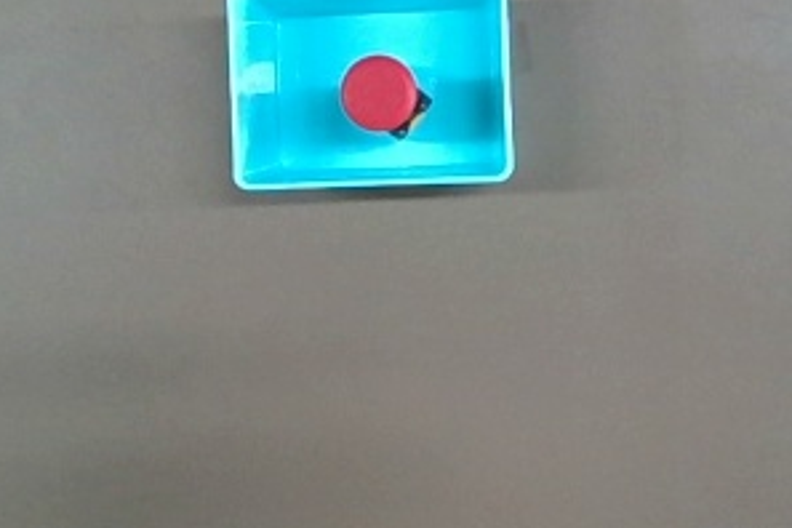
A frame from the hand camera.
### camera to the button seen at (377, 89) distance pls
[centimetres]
about 51.5 cm

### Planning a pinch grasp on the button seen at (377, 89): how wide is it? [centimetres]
about 4.2 cm

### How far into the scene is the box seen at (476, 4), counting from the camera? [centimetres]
about 57.6 cm

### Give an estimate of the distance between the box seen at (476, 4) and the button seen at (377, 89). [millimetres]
about 95 mm

